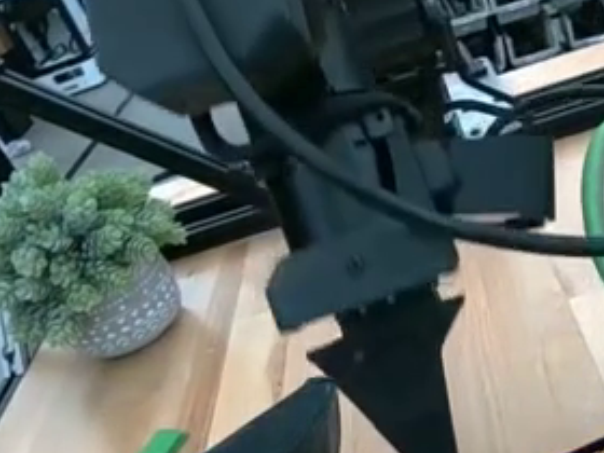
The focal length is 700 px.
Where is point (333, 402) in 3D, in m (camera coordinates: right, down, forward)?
(0.004, 0.024, 0.095)

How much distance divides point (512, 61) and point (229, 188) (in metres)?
1.764

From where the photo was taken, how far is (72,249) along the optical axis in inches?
19.66

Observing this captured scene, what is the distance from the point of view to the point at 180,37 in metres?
0.206

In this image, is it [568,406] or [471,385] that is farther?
[471,385]

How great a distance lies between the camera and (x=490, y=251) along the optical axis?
483 mm

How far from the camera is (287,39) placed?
210 millimetres

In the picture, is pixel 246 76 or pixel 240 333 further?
pixel 240 333

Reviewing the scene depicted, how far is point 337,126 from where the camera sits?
26.4 cm

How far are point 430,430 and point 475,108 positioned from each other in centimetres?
40.8

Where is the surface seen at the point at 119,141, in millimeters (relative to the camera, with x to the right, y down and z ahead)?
(-145, -68, 610)

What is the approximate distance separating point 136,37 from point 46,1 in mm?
5524

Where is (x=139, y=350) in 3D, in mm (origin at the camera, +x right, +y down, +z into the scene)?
(-122, 96, 557)

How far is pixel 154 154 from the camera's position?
61.6 cm

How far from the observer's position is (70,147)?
13.422 ft

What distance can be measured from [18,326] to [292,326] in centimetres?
35.8

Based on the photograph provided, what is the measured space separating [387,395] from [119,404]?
1.009 ft

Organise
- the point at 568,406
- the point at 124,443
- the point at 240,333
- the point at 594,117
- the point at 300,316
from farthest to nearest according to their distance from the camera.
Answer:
1. the point at 594,117
2. the point at 240,333
3. the point at 124,443
4. the point at 568,406
5. the point at 300,316

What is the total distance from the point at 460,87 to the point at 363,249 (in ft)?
1.505

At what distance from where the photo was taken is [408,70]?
56.3cm

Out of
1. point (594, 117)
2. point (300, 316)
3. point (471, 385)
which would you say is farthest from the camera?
point (594, 117)

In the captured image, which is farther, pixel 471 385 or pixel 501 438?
pixel 471 385

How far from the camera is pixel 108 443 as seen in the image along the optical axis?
0.473 metres
